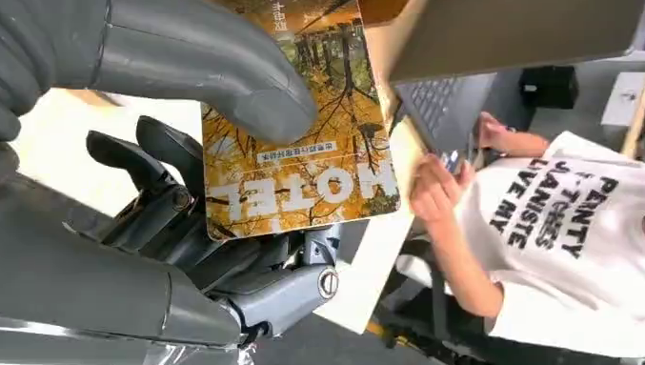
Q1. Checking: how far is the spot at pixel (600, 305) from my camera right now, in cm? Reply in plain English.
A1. The range from the camera to the spot at pixel (600, 305) is 70.0 centimetres.

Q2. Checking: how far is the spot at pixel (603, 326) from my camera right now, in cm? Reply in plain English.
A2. The range from the camera to the spot at pixel (603, 326) is 69.7 centimetres.

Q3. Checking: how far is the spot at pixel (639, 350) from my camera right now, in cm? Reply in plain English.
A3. The range from the camera to the spot at pixel (639, 350) is 70.2 centimetres.

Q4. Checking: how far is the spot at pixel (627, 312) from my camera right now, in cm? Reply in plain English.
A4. The range from the camera to the spot at pixel (627, 312) is 69.0 centimetres.

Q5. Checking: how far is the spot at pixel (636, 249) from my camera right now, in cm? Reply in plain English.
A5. The range from the camera to the spot at pixel (636, 249) is 69.6 centimetres.

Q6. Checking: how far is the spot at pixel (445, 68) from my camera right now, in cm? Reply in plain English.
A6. The range from the camera to the spot at pixel (445, 68) is 46.6 centimetres.

